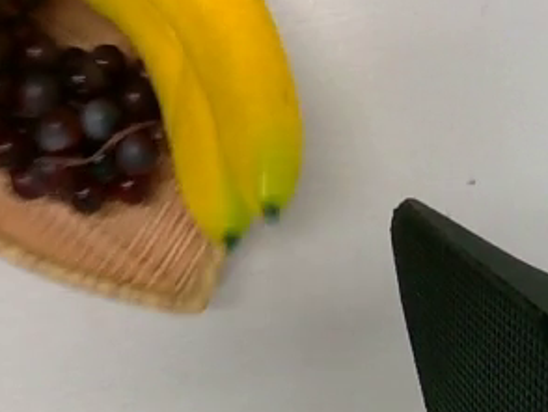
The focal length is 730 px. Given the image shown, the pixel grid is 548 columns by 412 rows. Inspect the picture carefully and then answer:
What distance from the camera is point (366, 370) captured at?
1.394ft

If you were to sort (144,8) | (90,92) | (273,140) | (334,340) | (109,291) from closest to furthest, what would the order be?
(273,140)
(144,8)
(90,92)
(109,291)
(334,340)

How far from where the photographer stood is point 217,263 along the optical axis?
379 millimetres

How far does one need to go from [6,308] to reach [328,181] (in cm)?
20.1

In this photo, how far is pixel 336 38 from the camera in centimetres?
40.3

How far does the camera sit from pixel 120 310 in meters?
0.422

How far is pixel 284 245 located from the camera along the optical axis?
0.417m

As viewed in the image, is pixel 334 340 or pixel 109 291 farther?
pixel 334 340

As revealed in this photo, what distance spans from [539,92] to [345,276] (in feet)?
0.479

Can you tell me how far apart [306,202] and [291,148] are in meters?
0.114

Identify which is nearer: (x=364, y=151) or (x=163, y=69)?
(x=163, y=69)

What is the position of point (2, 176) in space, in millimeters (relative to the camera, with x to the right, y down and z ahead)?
(-152, -16, 397)

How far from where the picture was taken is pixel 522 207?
413mm

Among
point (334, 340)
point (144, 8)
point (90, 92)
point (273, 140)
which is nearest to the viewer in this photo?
point (273, 140)

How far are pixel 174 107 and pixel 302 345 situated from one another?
0.168 m

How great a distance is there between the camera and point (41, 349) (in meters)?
0.424

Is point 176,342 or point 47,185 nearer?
point 47,185

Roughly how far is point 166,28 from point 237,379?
207 mm

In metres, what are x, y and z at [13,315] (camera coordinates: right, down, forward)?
(-0.152, 0.064, 0.422)

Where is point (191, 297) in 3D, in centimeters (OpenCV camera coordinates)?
(-4.3, 4.6, 37.8)

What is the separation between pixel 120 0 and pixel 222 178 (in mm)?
102

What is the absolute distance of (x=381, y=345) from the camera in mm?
423

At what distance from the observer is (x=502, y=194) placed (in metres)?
0.413
